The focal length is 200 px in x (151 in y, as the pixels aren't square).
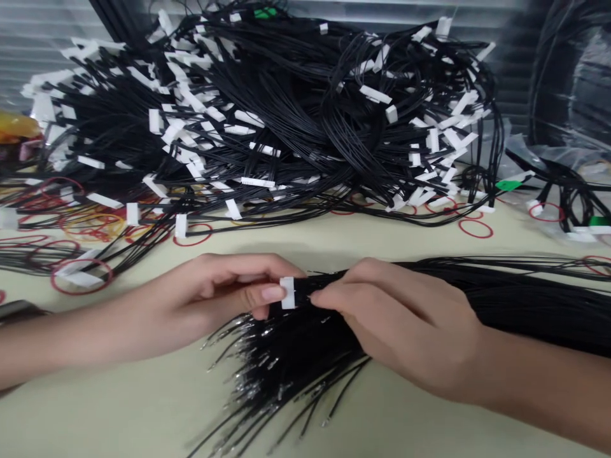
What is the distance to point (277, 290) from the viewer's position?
125 millimetres

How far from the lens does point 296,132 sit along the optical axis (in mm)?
209

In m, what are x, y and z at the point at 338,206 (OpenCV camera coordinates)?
(0.038, -0.034, 0.224)

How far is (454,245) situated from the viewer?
7.85 inches

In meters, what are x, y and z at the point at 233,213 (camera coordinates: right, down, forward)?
(-0.071, -0.021, 0.205)

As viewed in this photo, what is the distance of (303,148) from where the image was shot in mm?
212

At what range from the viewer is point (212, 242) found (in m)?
0.20

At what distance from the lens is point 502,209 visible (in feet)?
0.80

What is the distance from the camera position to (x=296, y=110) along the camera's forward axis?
206mm

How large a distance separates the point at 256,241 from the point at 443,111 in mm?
274

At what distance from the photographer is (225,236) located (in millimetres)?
208

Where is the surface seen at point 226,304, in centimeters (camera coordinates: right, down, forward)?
(-4.5, 5.7, 11.8)

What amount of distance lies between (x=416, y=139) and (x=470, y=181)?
0.13m

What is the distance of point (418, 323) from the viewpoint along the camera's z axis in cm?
7.5
